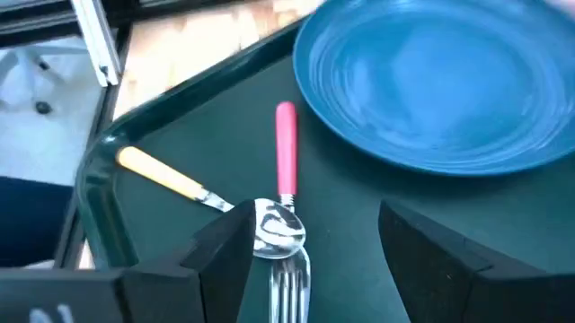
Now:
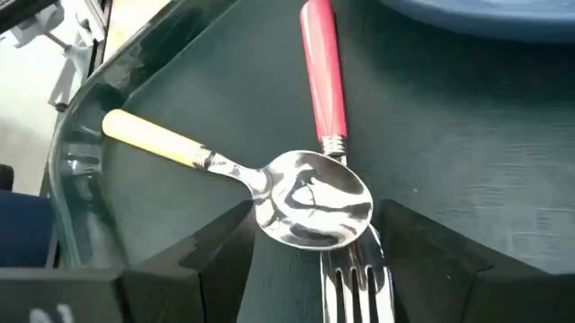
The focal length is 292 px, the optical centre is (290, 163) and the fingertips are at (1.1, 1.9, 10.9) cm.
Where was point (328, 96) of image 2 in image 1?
[288, 167]
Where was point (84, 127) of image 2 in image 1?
[102, 155]
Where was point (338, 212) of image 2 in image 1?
[288, 237]
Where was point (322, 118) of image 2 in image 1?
[282, 181]
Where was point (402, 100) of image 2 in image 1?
[329, 179]
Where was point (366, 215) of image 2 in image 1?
[300, 242]
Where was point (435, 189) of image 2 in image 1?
[341, 233]
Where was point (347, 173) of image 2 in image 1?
[293, 217]
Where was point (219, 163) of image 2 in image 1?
[212, 199]
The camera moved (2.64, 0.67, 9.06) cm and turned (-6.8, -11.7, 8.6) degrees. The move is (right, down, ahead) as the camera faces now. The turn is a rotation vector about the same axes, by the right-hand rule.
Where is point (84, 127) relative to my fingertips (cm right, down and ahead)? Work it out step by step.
Match in image 1: (102, 155)
Lens distortion: small
Corrected for the turn = (102, 155) rotated by (6.8, 11.7, -8.6) degrees = (175, 144)
Parallax in x = 175 - 84 = 91 px
Pixels from centre = 175 - 290 = -115 px
Depth = (focal length × move right - pixels from centre × move ahead) / parallax = (292 × 2.64 - (-115) × 9.06) / 91 = (770.88 - (-1041.9)) / 91 = 1812.78 / 91 = 19.9 cm
Right of the camera ≈ -14.2 cm
Down from the camera ≈ -2.5 cm
Offset = (right, down, depth) - fingertips = (-14.2, -2.5, 19.9) - (1.1, 1.9, 10.9) = (-15.3, -4.4, 9.0) cm
Between the fingers? no
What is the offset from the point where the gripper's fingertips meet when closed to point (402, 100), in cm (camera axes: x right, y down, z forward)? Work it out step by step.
Match in image 1: (329, 179)
Lens distortion: small
Corrected for the turn = (329, 179) rotated by (6.8, 11.7, -8.6) degrees = (392, 133)
Parallax in y = 133 - 100 = 33 px
Pixels from centre = 133 - 163 = -30 px
Depth = (focal length × move down - pixels from centre × move ahead) / parallax = (292 × 0.67 - (-30) × 9.06) / 33 = (195.64 - (-271.8)) / 33 = 467.44 / 33 = 14.2 cm
Right of the camera = (x - centre x) × depth / focal length = (402 - 290) × 14.2 / 292 = 5.4 cm
Down from the camera = (y - centre y) × depth / focal length = (100 - 163) × 14.2 / 292 = -3.1 cm
Offset = (right, down, depth) - fingertips = (5.4, -3.1, 14.2) - (1.1, 1.9, 10.9) = (4.3, -5.0, 3.3) cm
Between the fingers? no
